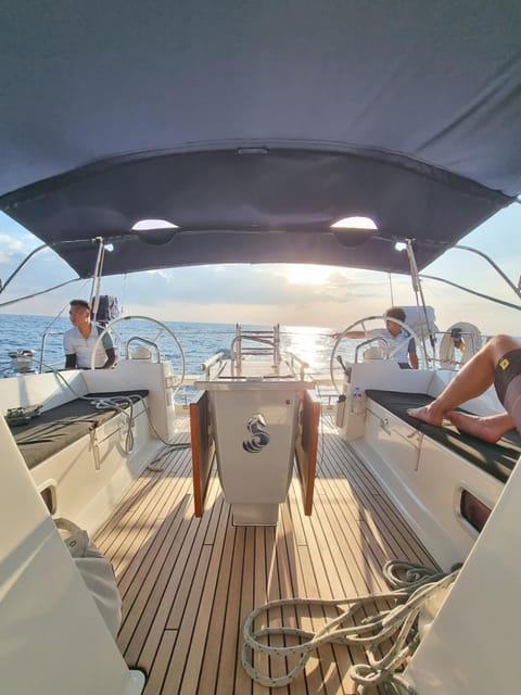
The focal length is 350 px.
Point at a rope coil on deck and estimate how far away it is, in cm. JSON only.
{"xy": [355, 630], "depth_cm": 136.1}
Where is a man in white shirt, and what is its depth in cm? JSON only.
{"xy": [392, 339], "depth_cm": 353.3}
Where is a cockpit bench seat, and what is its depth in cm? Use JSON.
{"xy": [65, 426], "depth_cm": 203.4}
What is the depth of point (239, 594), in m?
1.55
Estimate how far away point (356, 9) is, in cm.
149.7
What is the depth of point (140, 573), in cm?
165.2
